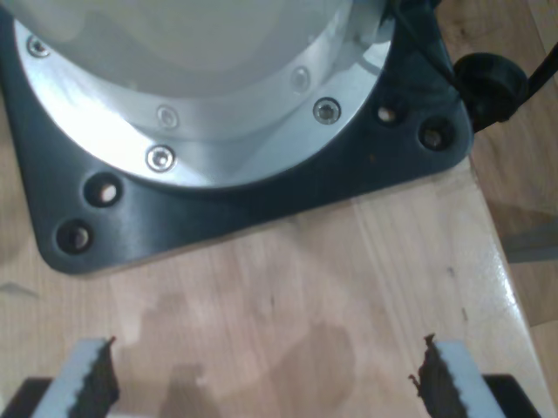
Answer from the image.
How far does the wooden table at (332, 287) sit from the black base plate at (261, 210)? Roughly is fine. Reply in plain English.
About 35 millimetres.
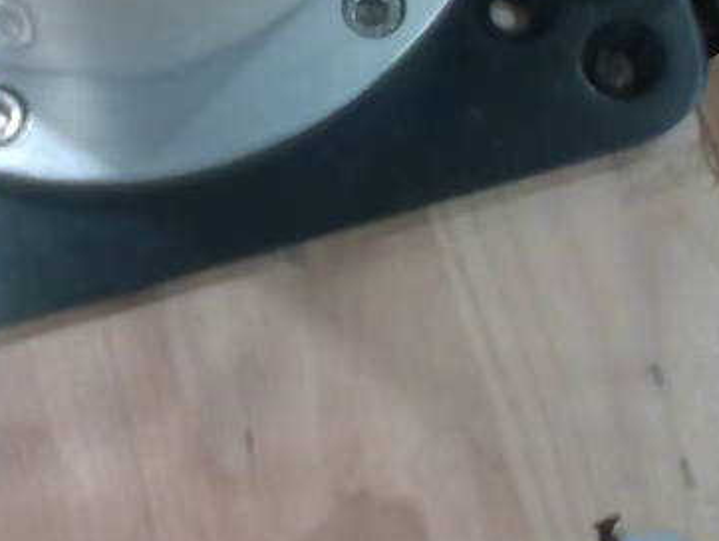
How far does the black base plate at (227, 211) sit from point (455, 231)? Roughly is fine. Reply in plain English.
About 34 millimetres.
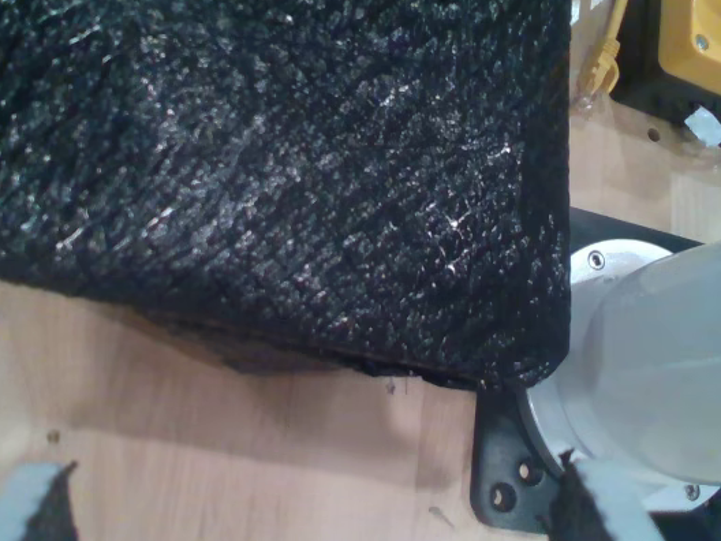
How far does the bare wooden tabletop at (236, 473) sit from the black mat at (236, 130)? Roughly is fine. Reply in plain English.
About 140 millimetres.
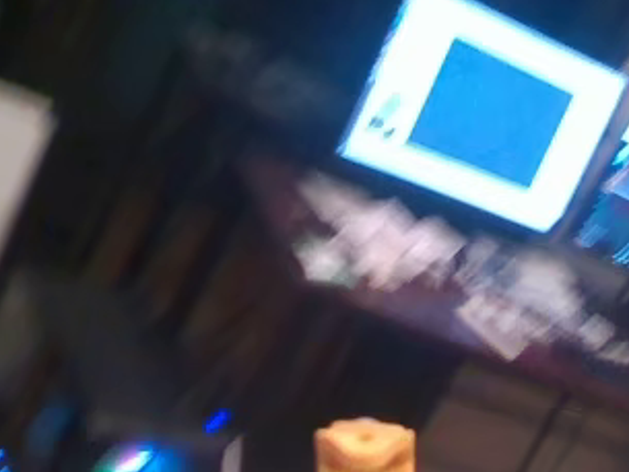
How far does point (557, 172) sit from point (260, 44)? Roughly is fine. Reply in plain English.
About 703 millimetres.
